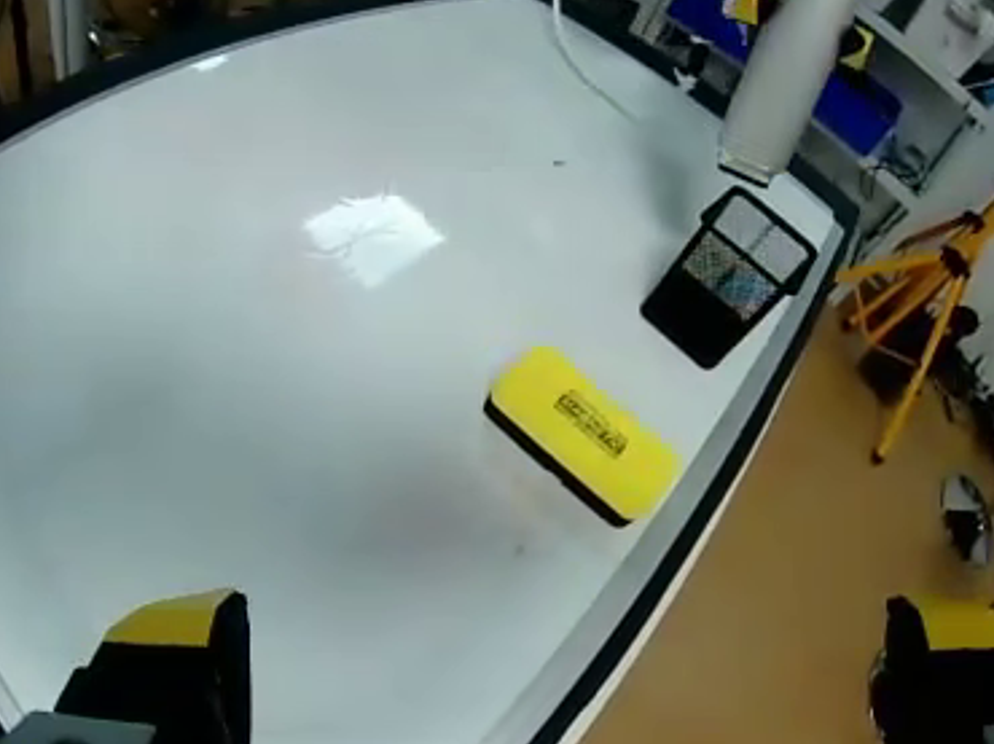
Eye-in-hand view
1. If you scatter-plot the objects' pixel coordinates on matplotlib's default y-up axes without inverting them, which of the probe or the eraser is plotted lower?
the probe
2. Which half of the photo, left or right, would you crop off to get rid of the probe?
right
3. Starting from the middle of the photo, should the arm slide right or left to avoid the probe?
left
